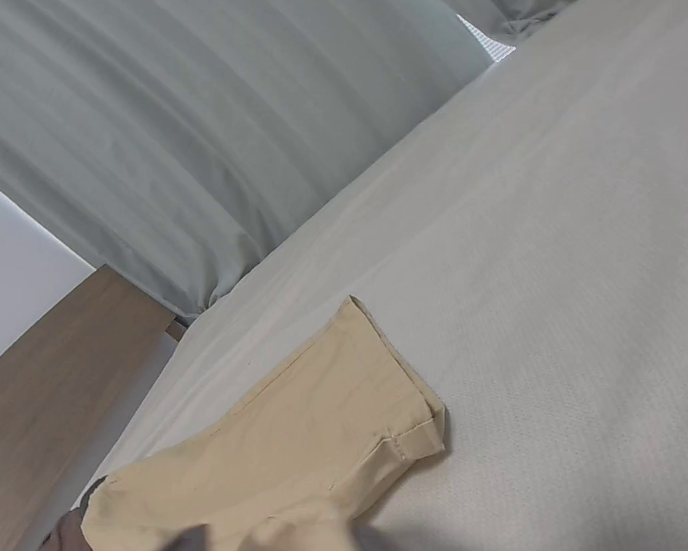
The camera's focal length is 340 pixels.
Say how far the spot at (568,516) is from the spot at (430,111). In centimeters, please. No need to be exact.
103
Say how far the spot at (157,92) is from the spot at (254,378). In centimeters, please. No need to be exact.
101
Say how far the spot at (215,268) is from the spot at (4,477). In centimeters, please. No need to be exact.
100
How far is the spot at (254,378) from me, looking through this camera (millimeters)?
411
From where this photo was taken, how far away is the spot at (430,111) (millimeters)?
958
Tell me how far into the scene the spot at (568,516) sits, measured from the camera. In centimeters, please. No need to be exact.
9
